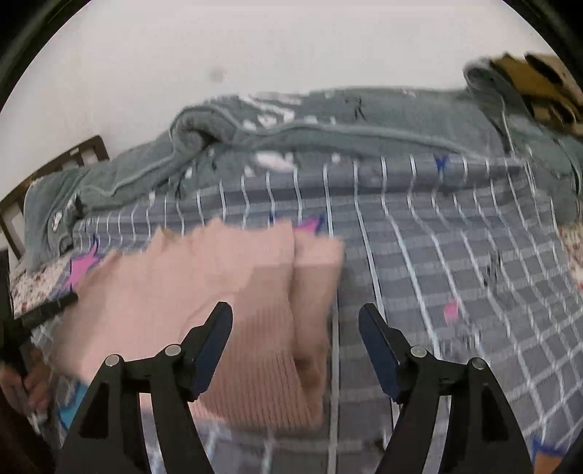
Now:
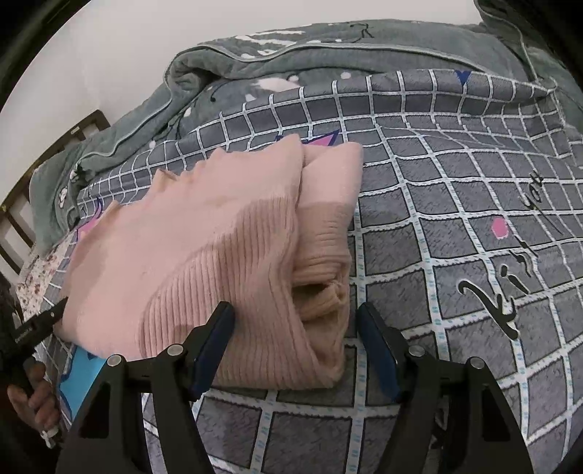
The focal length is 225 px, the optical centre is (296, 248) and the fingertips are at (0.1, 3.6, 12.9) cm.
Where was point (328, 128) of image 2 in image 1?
[316, 212]
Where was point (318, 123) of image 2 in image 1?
[308, 206]
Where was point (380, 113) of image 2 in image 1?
[363, 196]
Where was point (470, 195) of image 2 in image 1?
[429, 280]
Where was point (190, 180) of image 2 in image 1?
[190, 249]
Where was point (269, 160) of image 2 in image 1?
[264, 246]
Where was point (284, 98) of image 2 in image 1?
[279, 181]
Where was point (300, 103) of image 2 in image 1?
[293, 188]
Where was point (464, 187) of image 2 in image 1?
[425, 274]
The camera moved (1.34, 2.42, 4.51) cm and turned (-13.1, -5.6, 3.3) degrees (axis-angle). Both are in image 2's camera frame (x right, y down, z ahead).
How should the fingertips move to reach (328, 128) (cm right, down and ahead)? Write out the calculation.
Match in image 1: (316, 212)
Lens distortion: too large to triangulate
Estimated depth ≈ 25.4 cm
Right of the camera ≈ 4.1 cm
Down from the camera ≈ -15.2 cm
Offset = (right, down, depth) - fingertips = (4.1, -15.2, 25.4) - (0.1, 3.6, 12.9) = (4.0, -18.8, 12.5) cm
Between the fingers? no
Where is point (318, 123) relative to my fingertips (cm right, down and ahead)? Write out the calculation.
Match in image 1: (308, 206)
Lens distortion: too large to triangulate
Estimated depth ≈ 26.2 cm
Right of the camera ≈ 3.0 cm
Down from the camera ≈ -16.5 cm
Offset = (right, down, depth) - fingertips = (3.0, -16.5, 26.2) - (0.1, 3.6, 12.9) = (2.9, -20.1, 13.3) cm
Between the fingers? no
